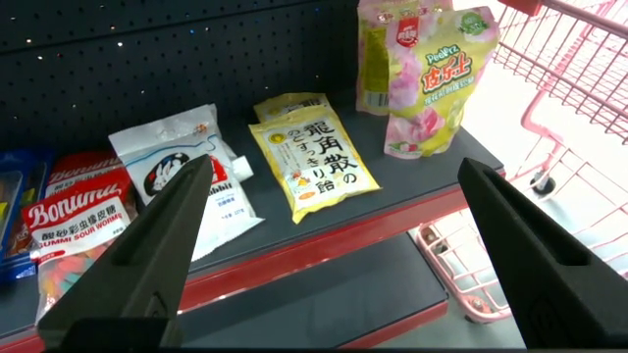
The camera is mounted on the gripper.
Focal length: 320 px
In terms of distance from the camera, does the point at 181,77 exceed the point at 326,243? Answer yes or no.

yes

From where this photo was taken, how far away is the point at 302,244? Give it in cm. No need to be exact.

41 cm

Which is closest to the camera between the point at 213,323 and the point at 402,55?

the point at 402,55

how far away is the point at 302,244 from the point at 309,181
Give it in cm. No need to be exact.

8 cm

